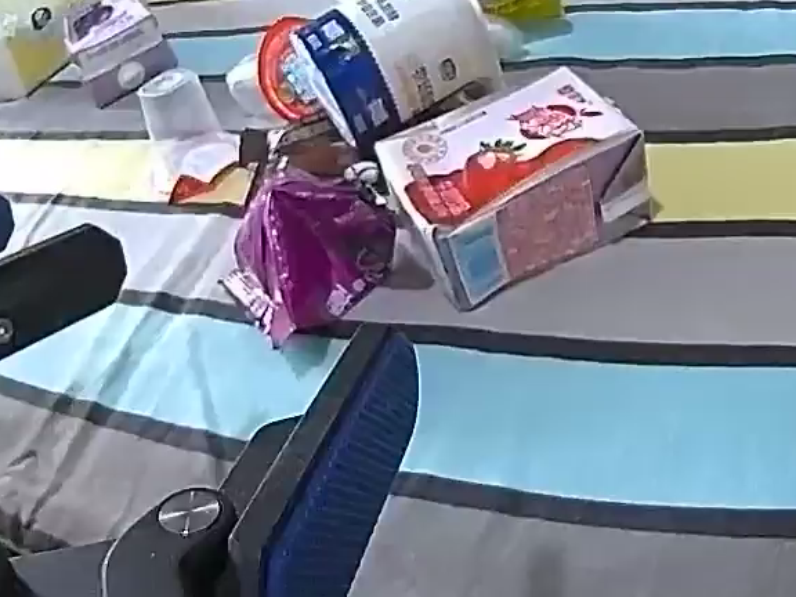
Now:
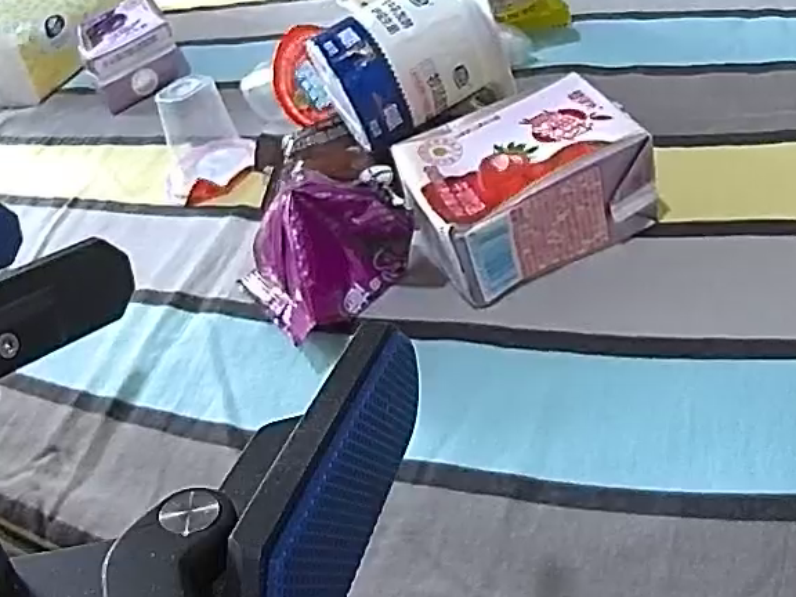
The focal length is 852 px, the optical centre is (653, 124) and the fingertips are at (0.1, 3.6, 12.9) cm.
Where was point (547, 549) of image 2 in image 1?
[530, 567]
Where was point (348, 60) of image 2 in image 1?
[332, 53]
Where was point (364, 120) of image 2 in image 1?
[349, 116]
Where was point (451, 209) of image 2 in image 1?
[435, 208]
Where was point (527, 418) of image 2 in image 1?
[511, 426]
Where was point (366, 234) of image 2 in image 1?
[348, 234]
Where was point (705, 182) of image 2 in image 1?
[699, 180]
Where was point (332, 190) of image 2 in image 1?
[313, 188]
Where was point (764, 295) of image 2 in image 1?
[759, 298]
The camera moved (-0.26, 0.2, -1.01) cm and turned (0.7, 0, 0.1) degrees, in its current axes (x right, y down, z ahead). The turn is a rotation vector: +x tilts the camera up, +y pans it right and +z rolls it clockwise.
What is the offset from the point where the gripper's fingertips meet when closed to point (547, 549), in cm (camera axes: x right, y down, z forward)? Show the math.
Same point in image 1: (530, 567)
Lens distortion: too large to triangulate
Depth by eye ≈ 18.4 cm
Right of the camera ≈ -2.5 cm
Down from the camera ≈ 10.1 cm
Offset = (right, down, depth) − fingertips = (-2.5, 10.1, 18.4) − (0.1, 3.6, 12.9) = (-2.6, 6.5, 5.5) cm
Between the fingers? no
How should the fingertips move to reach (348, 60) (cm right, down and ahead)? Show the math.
Same point in image 1: (332, 53)
Lens distortion: too large to triangulate
Depth by eye ≈ 28.9 cm
Right of the camera ≈ -10.8 cm
Down from the camera ≈ -2.3 cm
Offset = (right, down, depth) − fingertips = (-10.8, -2.3, 28.9) − (0.1, 3.6, 12.9) = (-10.9, -5.9, 16.0) cm
Between the fingers? no
